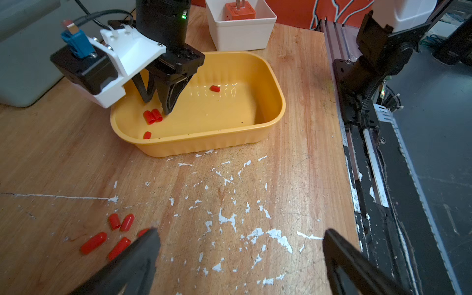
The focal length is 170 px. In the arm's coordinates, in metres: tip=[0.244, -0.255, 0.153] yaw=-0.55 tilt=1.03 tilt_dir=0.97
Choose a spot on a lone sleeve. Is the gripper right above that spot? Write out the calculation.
Lone sleeve: at (214, 89)
Going straight down, the gripper lands at: (229, 245)
Gap right in the picture ~ -0.036 m
Gap up in the picture ~ 0.257 m
Picture right, in the arm's axes = (cos(yaw), sin(yaw)) = (cos(-0.55), sin(-0.55)) = (0.853, -0.523)
Picture up, in the arm's axes = (-sin(yaw), cos(yaw)) = (0.523, 0.853)
Move = gap right * picture right + gap up * picture up = -0.036 * (0.853, -0.523) + 0.257 * (0.523, 0.853) = (0.104, 0.238) m
Goal = tip + move = (0.244, -0.255) + (0.104, 0.238) = (0.348, -0.017) m
Length of the move = sqrt(0.104**2 + 0.238**2) = 0.260 m
Lined up (within 0.02 m)? 0.260 >= 0.02, so no
